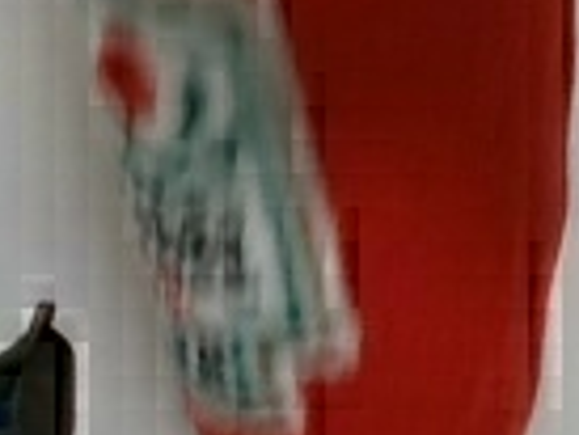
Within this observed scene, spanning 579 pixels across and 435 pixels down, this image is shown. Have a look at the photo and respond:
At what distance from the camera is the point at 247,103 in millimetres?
200

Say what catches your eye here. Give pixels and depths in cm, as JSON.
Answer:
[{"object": "bottle", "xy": [352, 57], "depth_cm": 20.3}]

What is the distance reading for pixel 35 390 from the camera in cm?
13.5

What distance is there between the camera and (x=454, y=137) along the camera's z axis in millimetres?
208

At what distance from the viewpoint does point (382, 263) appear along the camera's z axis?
21.0cm

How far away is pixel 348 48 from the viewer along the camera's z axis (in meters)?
0.202

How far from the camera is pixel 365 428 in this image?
21.5 centimetres

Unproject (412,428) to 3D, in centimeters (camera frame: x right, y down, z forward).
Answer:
(1.9, 3.4, 21.6)

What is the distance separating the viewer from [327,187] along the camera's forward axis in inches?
8.08

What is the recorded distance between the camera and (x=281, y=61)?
7.88 inches
